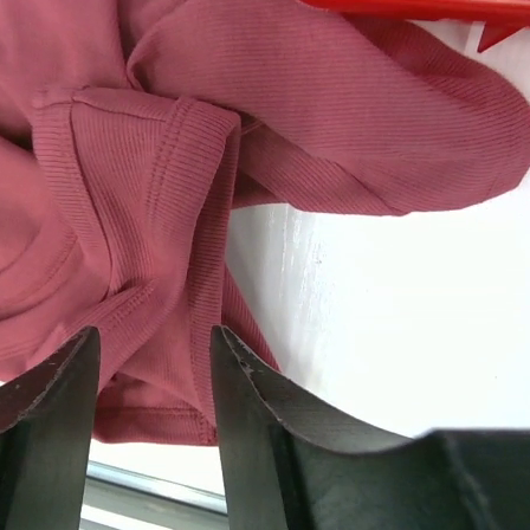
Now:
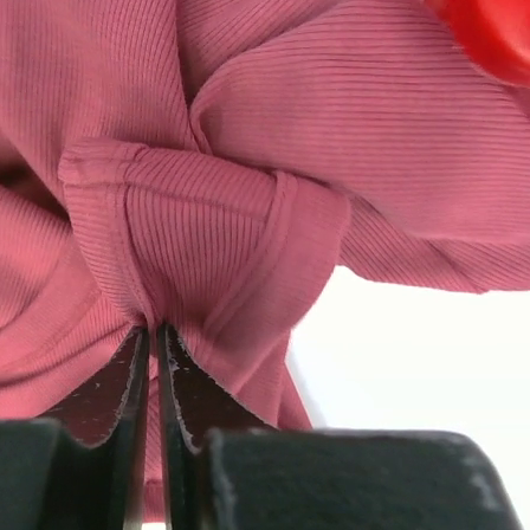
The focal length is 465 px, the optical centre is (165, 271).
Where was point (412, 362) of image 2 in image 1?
[359, 291]
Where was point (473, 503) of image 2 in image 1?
on the gripper
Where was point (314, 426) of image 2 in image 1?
[277, 354]
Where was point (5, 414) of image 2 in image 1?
[19, 336]
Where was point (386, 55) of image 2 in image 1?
[259, 8]
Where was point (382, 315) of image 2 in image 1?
[327, 247]
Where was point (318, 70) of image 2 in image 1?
[211, 24]
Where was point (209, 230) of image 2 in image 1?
[136, 143]
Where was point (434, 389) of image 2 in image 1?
[383, 317]
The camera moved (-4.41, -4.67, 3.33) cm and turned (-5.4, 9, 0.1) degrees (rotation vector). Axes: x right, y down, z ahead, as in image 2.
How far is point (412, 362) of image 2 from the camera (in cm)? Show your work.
Same point in image 1: (359, 291)
Lens distortion: small
Corrected for the turn = (359, 291) rotated by (5.4, -9, -0.1) degrees = (278, 247)
Disparity in x = 278 - 412 = -134 px
Pixels from centre = 278 - 165 = 113 px
Depth = (focal length * move right - pixels from centre * move ahead) / disparity = (465 * (-4.41) - 113 * 3.33) / (-134) = (-2050.65 - 376.29) / (-134) = -2426.94 / (-134) = 18.1 cm
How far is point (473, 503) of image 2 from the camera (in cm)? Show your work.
Same point in image 1: it moves with the camera, so can't triangulate
Depth ~ 3.1 cm
